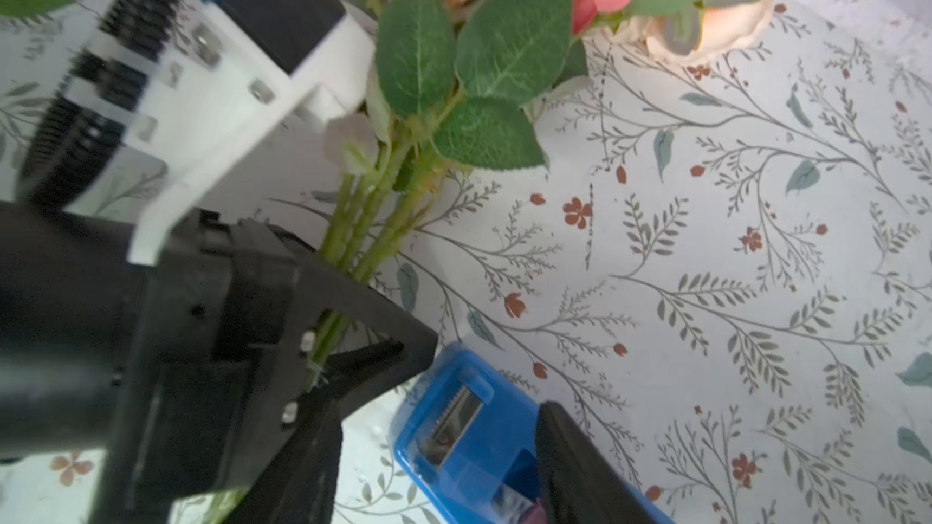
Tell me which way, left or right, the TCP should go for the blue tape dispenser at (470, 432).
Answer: right
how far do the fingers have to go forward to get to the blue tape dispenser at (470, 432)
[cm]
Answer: That'd be 2.9 centimeters.
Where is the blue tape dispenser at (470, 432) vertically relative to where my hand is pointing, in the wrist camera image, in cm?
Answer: Nudge it 4.5 centimeters down.
